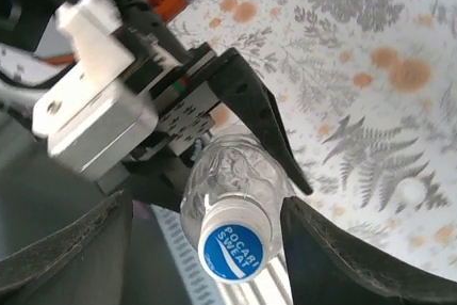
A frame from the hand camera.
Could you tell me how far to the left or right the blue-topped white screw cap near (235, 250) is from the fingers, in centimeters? Measured sideways from the fingers, the position of the blue-topped white screw cap near (235, 250) is 1.2 cm to the right.
